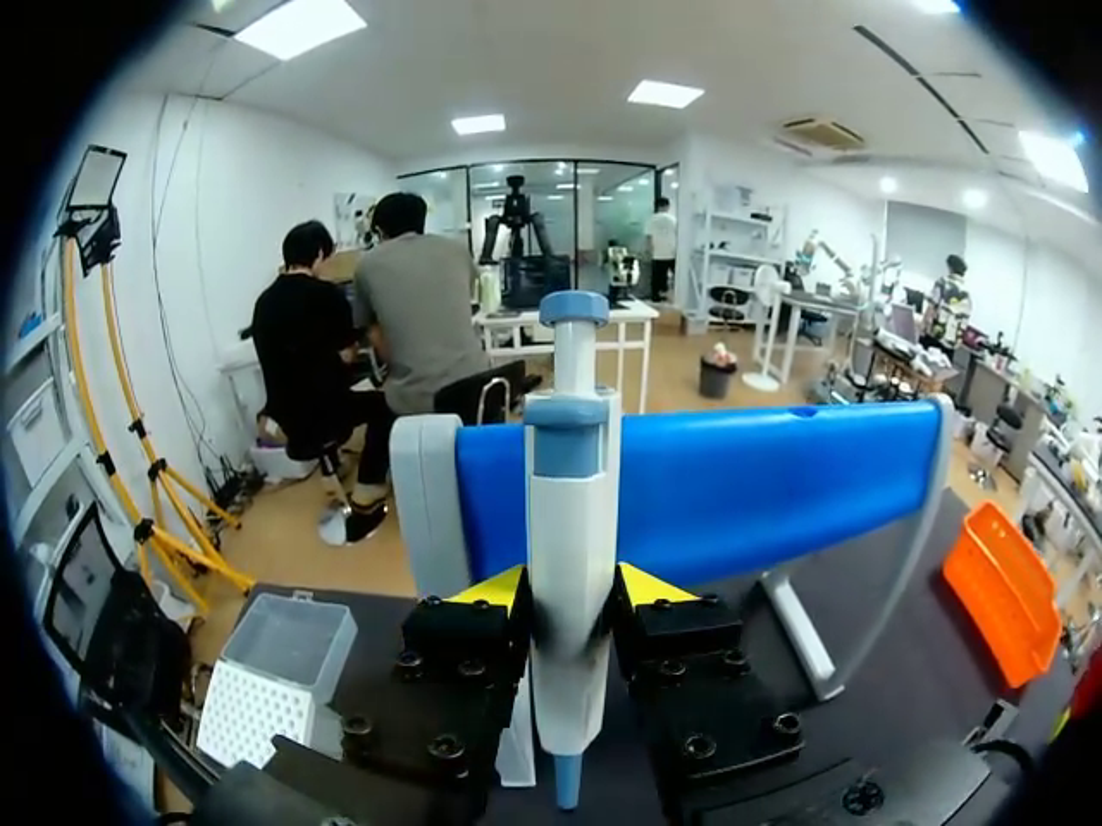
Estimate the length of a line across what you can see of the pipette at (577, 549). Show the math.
True size ≈ 2.4 cm
Endpoints: (527, 549), (615, 549)
Size in the image = 615 − 527 = 88 px
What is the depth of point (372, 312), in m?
1.017
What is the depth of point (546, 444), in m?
0.088
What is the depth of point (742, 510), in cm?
12.8
